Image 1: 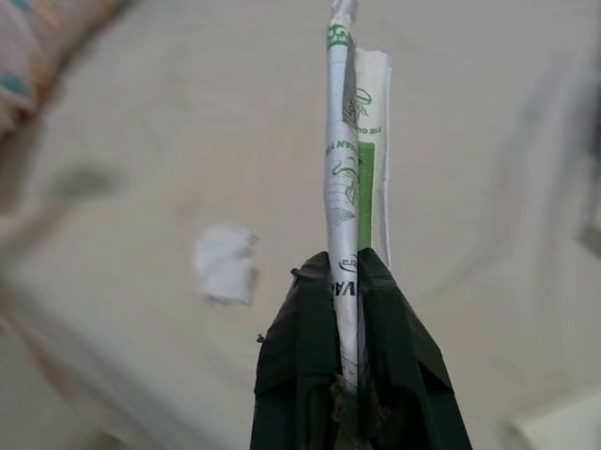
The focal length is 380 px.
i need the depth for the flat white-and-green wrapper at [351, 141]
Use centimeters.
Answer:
10.3 centimeters
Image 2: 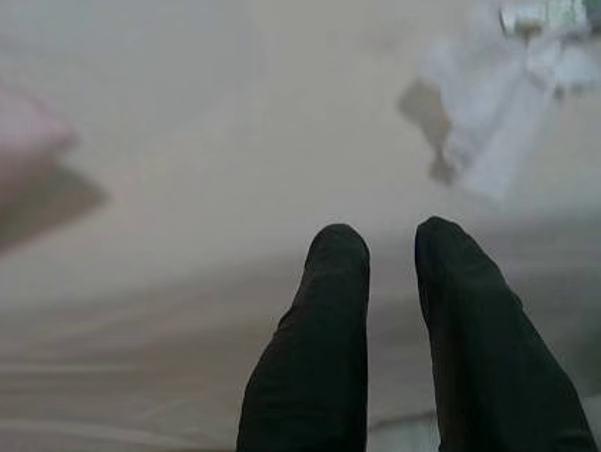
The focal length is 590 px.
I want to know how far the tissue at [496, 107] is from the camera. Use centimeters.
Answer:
29.5 centimeters
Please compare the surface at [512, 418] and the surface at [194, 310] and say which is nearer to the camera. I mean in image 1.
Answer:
the surface at [512, 418]
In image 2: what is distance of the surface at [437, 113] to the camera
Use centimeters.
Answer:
29.8 centimeters
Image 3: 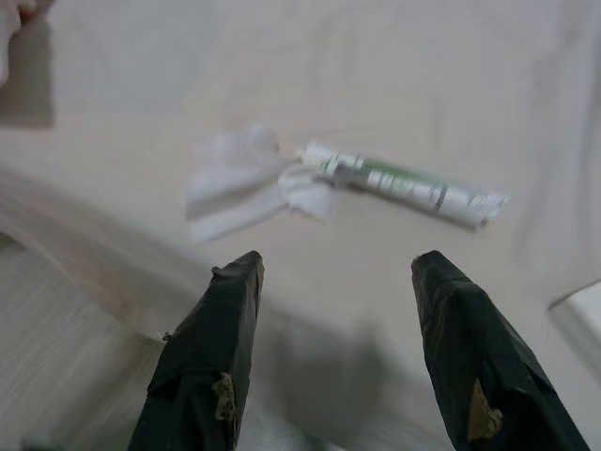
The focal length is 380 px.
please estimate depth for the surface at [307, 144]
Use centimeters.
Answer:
30.4 centimeters
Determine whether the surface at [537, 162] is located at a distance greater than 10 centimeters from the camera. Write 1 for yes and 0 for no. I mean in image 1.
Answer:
1
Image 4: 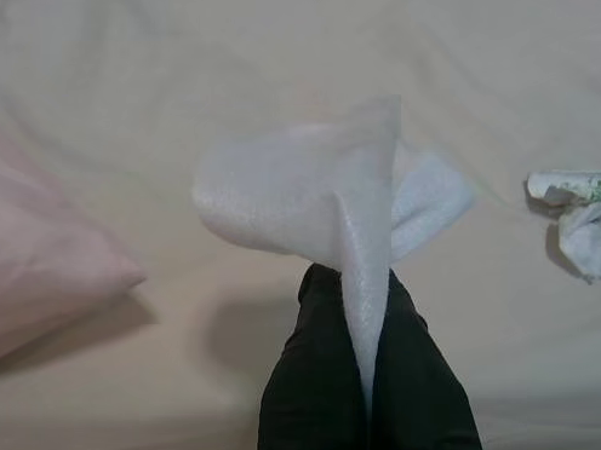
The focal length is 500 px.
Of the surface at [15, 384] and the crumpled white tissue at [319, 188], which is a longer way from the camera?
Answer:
the surface at [15, 384]
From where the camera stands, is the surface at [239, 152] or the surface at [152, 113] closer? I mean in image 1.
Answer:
the surface at [239, 152]
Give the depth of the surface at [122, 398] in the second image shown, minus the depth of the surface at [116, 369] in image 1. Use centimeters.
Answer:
11.2 centimeters
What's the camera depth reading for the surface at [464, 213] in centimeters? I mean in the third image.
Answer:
26.1 centimeters
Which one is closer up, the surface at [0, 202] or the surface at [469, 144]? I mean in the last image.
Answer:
the surface at [0, 202]
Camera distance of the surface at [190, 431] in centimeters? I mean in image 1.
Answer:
21.8 centimeters
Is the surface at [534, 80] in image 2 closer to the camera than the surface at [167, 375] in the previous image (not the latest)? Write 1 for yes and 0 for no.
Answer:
0
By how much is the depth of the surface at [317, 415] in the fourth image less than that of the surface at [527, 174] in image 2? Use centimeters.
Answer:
22.1 centimeters
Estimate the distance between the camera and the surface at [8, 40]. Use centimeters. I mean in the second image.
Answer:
34.9 centimeters
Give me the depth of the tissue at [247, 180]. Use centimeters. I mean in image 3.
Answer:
29.1 centimeters
